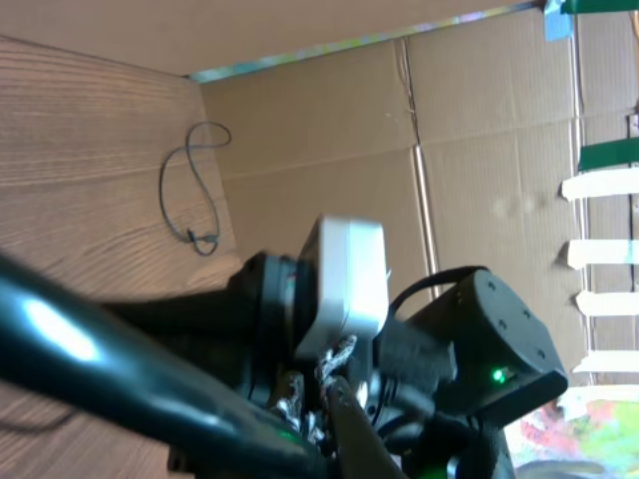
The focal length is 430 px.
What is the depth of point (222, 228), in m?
0.959
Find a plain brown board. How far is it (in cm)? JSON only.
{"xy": [316, 111], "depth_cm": 91.0}
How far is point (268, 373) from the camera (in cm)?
17.3
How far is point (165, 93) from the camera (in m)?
0.799
